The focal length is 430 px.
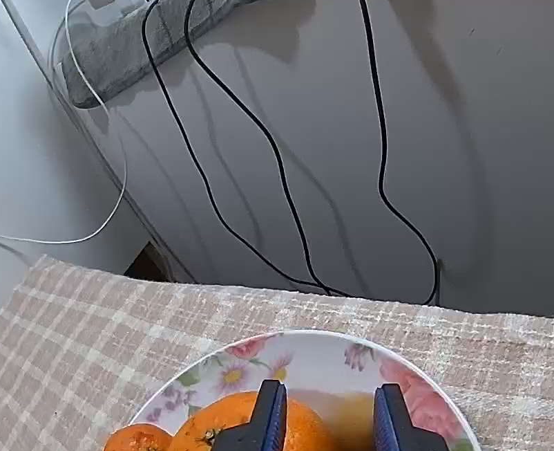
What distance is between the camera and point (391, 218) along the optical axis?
421 mm

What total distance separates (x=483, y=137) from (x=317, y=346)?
0.231 m

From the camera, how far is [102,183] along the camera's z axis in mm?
596

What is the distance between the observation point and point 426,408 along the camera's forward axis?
0.143 m

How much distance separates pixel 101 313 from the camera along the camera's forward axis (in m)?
0.335

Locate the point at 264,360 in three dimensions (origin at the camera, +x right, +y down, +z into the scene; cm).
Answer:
(-0.7, 6.3, 19.5)

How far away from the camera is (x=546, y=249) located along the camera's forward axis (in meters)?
0.342

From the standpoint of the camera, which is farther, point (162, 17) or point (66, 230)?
point (66, 230)

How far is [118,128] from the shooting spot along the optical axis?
0.523 metres

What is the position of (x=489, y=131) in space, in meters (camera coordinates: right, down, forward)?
(0.164, -0.080, 0.302)

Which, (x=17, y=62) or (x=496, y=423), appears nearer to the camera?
(x=496, y=423)

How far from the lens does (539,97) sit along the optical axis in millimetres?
260

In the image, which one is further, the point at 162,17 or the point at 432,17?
the point at 162,17

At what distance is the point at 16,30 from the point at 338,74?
1.469ft

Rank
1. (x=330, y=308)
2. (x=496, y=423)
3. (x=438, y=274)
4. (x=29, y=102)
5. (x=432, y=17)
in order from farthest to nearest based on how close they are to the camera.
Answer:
1. (x=29, y=102)
2. (x=438, y=274)
3. (x=432, y=17)
4. (x=330, y=308)
5. (x=496, y=423)

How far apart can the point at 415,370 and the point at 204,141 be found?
379 millimetres

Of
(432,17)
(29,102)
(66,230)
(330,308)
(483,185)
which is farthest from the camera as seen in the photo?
(66,230)

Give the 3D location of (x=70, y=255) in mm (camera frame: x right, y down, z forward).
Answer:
(-292, 33, 551)

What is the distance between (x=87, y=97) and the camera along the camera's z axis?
481 millimetres

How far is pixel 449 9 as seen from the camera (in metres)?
0.254

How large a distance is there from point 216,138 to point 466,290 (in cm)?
32.1

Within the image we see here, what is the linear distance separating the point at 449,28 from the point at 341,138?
149 mm

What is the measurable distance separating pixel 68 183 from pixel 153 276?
0.218m
